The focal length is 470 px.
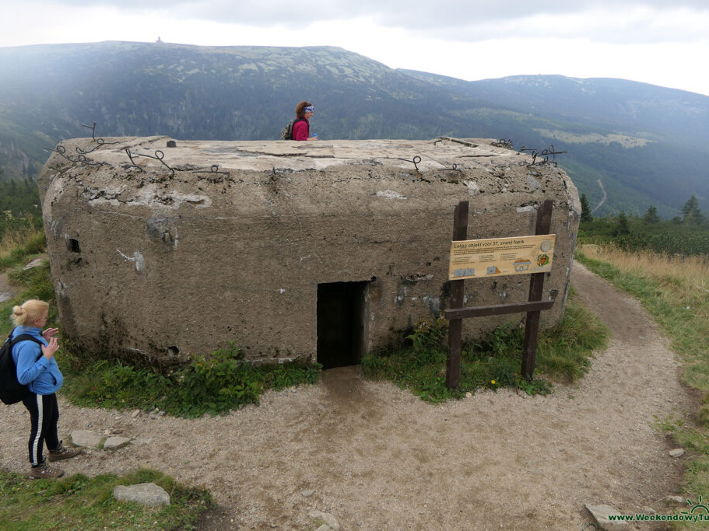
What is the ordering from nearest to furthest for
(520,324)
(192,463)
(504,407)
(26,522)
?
1. (26,522)
2. (192,463)
3. (504,407)
4. (520,324)

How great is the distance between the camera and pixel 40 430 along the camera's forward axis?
416 cm

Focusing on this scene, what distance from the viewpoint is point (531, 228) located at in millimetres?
6170

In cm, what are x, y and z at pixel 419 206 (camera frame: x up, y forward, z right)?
(71, 568, 78)

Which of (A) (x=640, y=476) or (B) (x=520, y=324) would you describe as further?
(B) (x=520, y=324)

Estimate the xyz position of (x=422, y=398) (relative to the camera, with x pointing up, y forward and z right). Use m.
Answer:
(-1.55, 5.52, 0.79)

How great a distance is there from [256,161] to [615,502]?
5208 millimetres

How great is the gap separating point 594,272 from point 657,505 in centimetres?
721

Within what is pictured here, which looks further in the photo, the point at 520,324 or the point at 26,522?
the point at 520,324

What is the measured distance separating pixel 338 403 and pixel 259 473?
1.33 meters

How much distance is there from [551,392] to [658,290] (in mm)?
4951

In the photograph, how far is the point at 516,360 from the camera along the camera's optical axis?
6200 mm

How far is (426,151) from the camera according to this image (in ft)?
25.3

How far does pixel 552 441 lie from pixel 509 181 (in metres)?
3.18

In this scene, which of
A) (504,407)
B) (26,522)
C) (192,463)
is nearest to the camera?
(26,522)

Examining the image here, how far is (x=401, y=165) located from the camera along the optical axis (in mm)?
6056

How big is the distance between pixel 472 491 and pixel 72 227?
505cm

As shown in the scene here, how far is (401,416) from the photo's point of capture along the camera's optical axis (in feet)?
17.1

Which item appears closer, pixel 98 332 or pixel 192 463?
pixel 192 463

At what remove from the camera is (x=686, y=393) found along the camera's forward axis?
5.96m

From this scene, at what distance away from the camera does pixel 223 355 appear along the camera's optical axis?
5403 millimetres

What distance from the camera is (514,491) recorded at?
4169 millimetres

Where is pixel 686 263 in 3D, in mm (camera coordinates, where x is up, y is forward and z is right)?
(39, 11366, 8030)
